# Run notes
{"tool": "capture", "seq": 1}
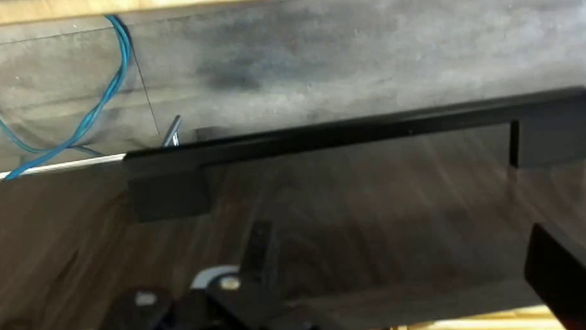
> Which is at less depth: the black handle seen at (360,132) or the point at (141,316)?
the point at (141,316)
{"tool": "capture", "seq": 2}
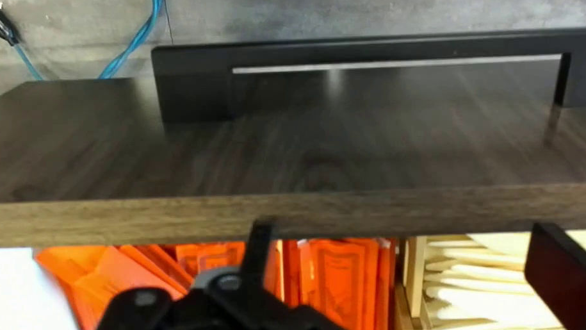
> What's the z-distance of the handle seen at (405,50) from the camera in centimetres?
roughly 20 centimeters
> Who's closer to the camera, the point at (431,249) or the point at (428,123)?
the point at (428,123)
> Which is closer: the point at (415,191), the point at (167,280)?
the point at (415,191)
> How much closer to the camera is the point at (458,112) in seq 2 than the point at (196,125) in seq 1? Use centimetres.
78 centimeters
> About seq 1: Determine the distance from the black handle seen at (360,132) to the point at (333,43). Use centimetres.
roughly 74 centimeters
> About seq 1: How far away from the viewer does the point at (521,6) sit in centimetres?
roughly 90 centimeters
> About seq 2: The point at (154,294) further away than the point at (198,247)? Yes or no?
no
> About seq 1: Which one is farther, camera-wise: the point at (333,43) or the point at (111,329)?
the point at (333,43)
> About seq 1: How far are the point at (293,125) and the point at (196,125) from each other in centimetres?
roughly 20 centimeters
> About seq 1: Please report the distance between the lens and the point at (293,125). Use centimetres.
roughly 99 centimeters
